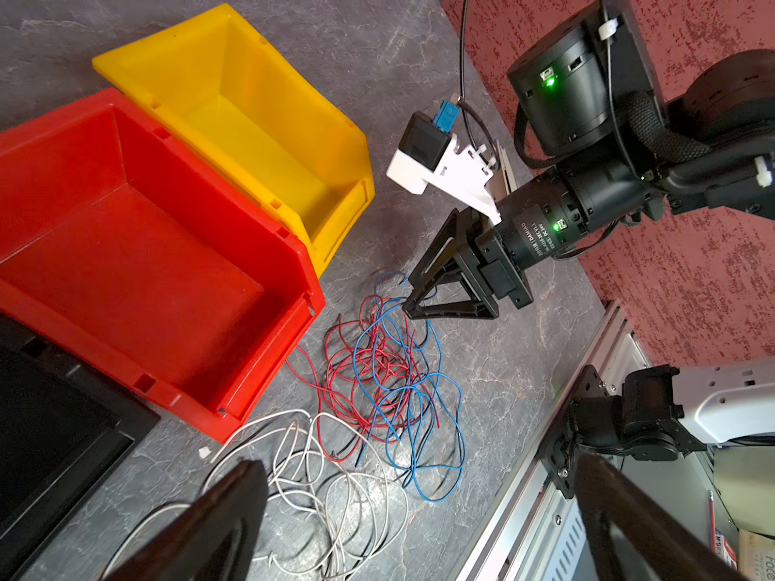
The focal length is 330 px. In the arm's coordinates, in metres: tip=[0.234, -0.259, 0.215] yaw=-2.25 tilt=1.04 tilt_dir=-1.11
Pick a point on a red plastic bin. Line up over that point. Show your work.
Red plastic bin: pixel (116, 247)
Spot straight below the gripper: (266, 459)
Gap right in the picture ≈ -0.125 m
Gap up in the picture ≈ 0.131 m
Picture right, in the arm's axes = (cos(yaw), sin(yaw)) = (cos(-2.25), sin(-2.25)) = (-0.628, -0.778)
Picture up, in the arm's axes = (-sin(yaw), cos(yaw)) = (0.778, -0.628)
Move = gap right × picture right + gap up × picture up = -0.125 × (-0.628, -0.778) + 0.131 × (0.778, -0.628) = (0.180, 0.015) m
New position = tip + move = (0.234, -0.259) + (0.180, 0.015) = (0.414, -0.244) m
Length of the move = √(0.180² + 0.015²) = 0.181 m
Lined up before moving (within 0.02 m)? 0.181 ≥ 0.02, so no
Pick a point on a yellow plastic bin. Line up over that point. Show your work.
Yellow plastic bin: pixel (207, 75)
Spot straight below the gripper: (266, 459)
Gap right in the picture ≈ -0.106 m
Gap up in the picture ≈ 0.278 m
Picture right, in the arm's axes = (cos(yaw), sin(yaw)) = (cos(-2.25), sin(-2.25)) = (-0.628, -0.778)
Picture up, in the arm's axes = (-sin(yaw), cos(yaw)) = (0.778, -0.628)
Move = gap right × picture right + gap up × picture up = -0.106 × (-0.628, -0.778) + 0.278 × (0.778, -0.628) = (0.283, -0.092) m
New position = tip + move = (0.234, -0.259) + (0.283, -0.092) = (0.517, -0.351) m
Length of the move = √(0.283² + (-0.092)²) = 0.298 m
Lined up before moving (within 0.02 m)? 0.298 ≥ 0.02, so no
